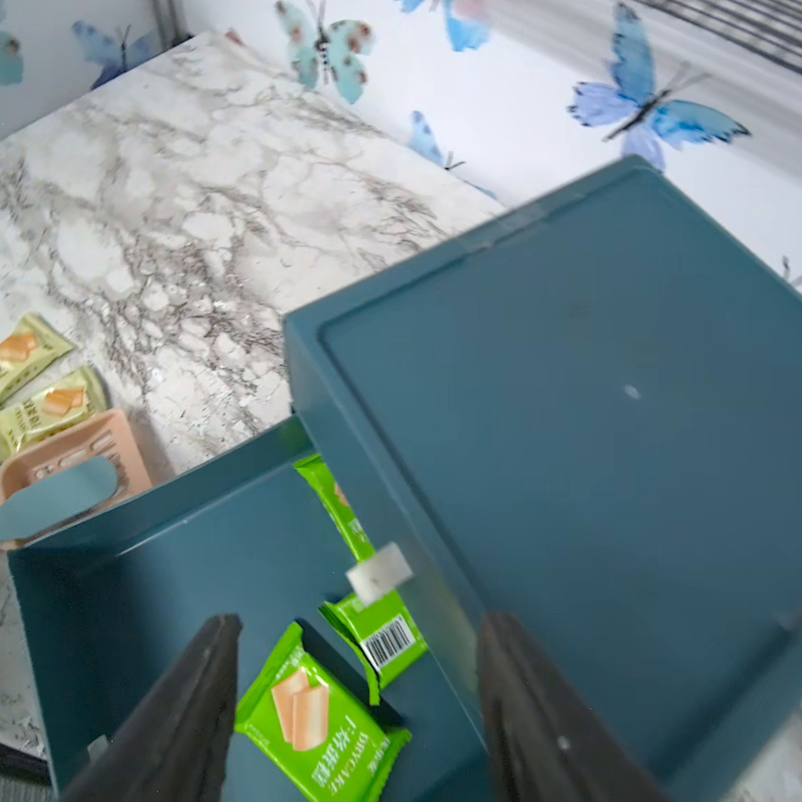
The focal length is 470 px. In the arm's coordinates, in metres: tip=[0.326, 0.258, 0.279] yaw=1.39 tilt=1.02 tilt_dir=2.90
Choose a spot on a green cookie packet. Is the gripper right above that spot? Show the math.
Green cookie packet: at (299, 716)
Where the gripper would land: (317, 673)
Gap right in the image ≈ -0.008 m
Gap up in the image ≈ -0.017 m
Image right, in the arm's axes = (cos(yaw), sin(yaw)) = (cos(1.39), sin(1.39)) = (0.180, 0.984)
Image up, in the arm's axes = (-sin(yaw), cos(yaw)) = (-0.984, 0.180)
Move = gap right × image right + gap up × image up = -0.008 × (0.180, 0.984) + (-0.017) × (-0.984, 0.180) = (0.015, -0.011) m
Target = tip + move = (0.326, 0.258) + (0.015, -0.011) = (0.341, 0.247) m
Length of the move = √(0.015² + (-0.011)²) = 0.019 m
Lined up (within 0.02 m)? 0.019 < 0.02, so yes
